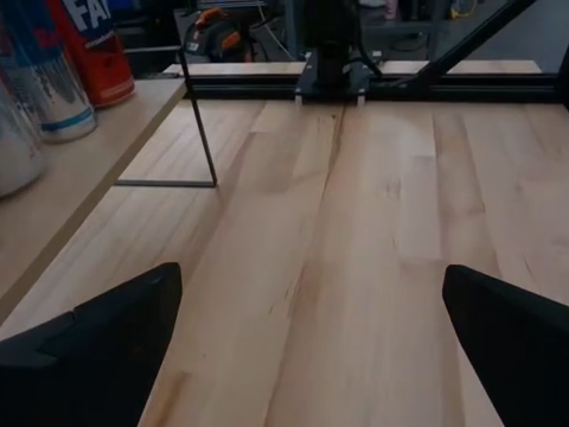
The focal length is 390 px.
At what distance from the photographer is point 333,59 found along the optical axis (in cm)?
63.6

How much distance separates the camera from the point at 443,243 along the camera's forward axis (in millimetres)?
397

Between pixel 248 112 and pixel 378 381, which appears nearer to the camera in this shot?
pixel 378 381

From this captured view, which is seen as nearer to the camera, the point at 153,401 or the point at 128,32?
the point at 153,401

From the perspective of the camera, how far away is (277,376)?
30.4 centimetres

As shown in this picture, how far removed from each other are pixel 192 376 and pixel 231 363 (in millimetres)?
33

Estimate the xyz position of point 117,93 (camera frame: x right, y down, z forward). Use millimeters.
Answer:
(-161, -116, 368)

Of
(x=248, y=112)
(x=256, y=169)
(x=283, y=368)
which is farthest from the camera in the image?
(x=248, y=112)

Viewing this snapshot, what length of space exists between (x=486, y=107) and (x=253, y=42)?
84.62 inches

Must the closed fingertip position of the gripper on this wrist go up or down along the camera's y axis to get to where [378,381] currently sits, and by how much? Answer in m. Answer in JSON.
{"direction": "down", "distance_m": 0.110}

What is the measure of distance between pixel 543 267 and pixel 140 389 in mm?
395

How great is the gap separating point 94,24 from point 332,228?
0.299 meters

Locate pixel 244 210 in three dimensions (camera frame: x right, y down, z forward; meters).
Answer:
(-0.048, -0.004, 0.467)

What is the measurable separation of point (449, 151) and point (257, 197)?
0.269m

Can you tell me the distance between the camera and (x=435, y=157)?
516 mm

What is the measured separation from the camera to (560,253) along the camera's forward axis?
37.4cm

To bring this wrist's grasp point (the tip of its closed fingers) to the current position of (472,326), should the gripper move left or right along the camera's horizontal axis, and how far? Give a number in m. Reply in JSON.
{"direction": "right", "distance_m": 0.037}

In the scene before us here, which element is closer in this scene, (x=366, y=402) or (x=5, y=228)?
(x=5, y=228)

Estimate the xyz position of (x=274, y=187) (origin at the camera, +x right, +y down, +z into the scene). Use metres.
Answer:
(-0.013, -0.033, 0.498)

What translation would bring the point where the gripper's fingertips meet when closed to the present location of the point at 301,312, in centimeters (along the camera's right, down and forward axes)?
(0.6, 7.0, 23.9)

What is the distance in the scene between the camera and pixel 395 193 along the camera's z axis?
0.465 metres

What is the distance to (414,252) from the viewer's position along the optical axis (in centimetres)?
39.2

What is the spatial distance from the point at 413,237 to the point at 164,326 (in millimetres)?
355

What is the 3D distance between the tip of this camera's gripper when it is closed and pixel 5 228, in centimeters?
23.2

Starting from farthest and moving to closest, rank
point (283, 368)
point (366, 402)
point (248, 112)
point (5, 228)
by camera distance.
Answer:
1. point (248, 112)
2. point (283, 368)
3. point (366, 402)
4. point (5, 228)

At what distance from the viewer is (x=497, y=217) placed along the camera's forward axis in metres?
0.419

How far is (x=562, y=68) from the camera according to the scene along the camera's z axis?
0.578 meters
